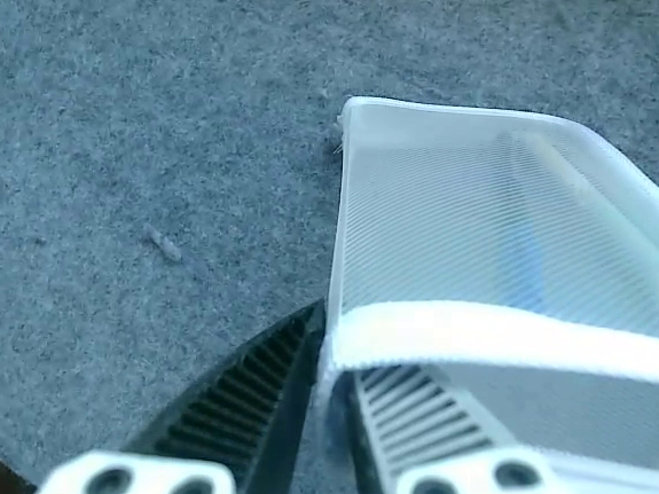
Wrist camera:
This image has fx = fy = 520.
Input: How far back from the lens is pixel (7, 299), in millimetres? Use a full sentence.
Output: The estimated depth of pixel (7, 299) from the camera is 310 millimetres.
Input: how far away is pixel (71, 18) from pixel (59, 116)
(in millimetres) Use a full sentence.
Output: From pixel (59, 116) to pixel (71, 18) it is 66 millimetres.
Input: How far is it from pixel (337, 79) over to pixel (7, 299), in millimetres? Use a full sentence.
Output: The vector from pixel (337, 79) to pixel (7, 299) has a length of 231 millimetres.
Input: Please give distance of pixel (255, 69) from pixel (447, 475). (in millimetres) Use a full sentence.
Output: The segment joining pixel (255, 69) and pixel (447, 475) has a length of 277 millimetres.
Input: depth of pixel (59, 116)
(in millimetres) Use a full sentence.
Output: The camera is separated from pixel (59, 116) by 325 millimetres.
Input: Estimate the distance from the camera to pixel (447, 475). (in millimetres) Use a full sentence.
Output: Pixel (447, 475) sits 74 millimetres from the camera.
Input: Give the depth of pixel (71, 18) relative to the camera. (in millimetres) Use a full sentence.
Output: The picture puts pixel (71, 18) at a depth of 335 millimetres.
